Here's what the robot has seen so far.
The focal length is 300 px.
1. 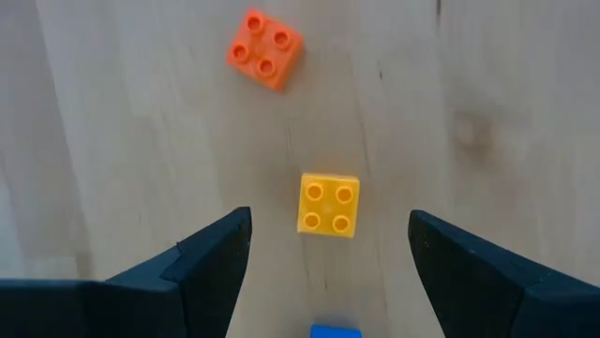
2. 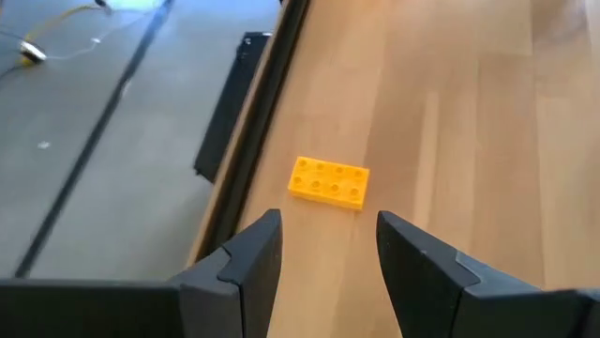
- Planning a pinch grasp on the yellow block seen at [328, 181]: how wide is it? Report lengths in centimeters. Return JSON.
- {"value_cm": 3.6}
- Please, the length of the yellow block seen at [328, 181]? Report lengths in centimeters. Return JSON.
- {"value_cm": 6.5}
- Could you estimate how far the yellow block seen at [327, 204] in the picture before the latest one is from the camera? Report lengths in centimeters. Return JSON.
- {"value_cm": 16.6}
